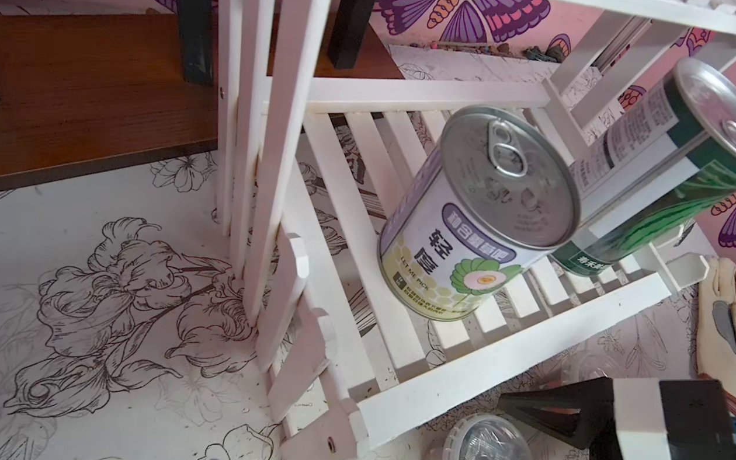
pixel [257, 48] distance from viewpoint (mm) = 172
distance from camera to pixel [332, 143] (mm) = 262
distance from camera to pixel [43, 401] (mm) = 259
